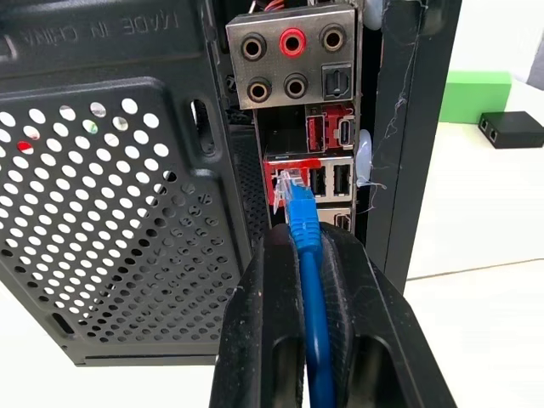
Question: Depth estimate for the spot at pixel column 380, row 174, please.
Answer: Approx. 12.0cm

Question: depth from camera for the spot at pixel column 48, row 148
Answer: Approx. 11.9cm

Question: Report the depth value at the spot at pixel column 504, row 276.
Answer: Approx. 22.9cm

